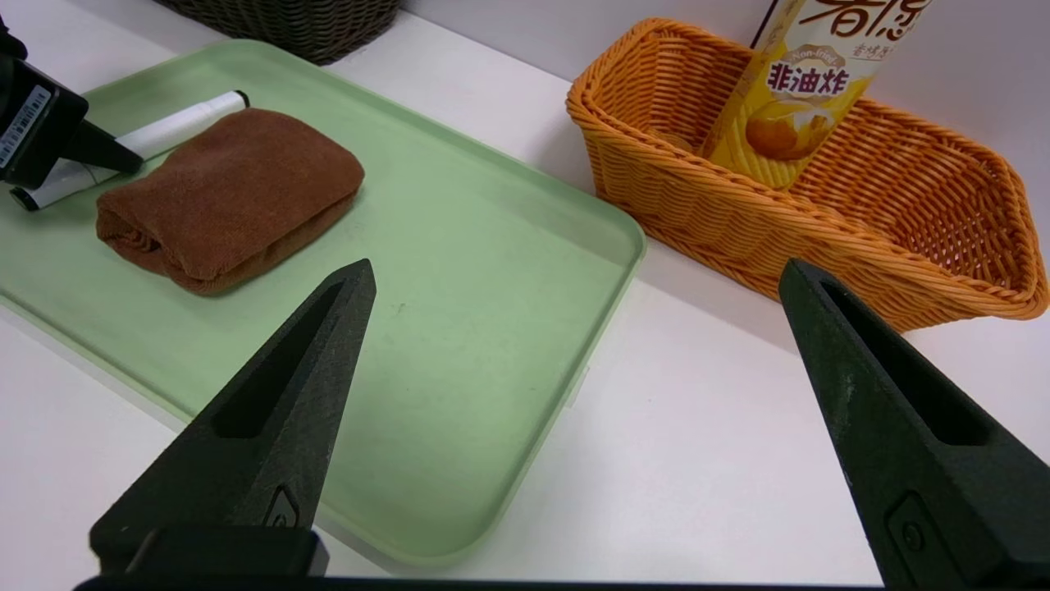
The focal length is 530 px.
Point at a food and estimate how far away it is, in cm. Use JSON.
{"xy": [829, 42], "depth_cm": 28.2}
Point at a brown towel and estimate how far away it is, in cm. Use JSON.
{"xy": [249, 191], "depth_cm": 27.5}
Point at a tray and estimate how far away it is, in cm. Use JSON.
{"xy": [504, 255], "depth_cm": 34.8}
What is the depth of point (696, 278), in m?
0.370
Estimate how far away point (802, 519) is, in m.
0.270
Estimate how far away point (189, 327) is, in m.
0.276
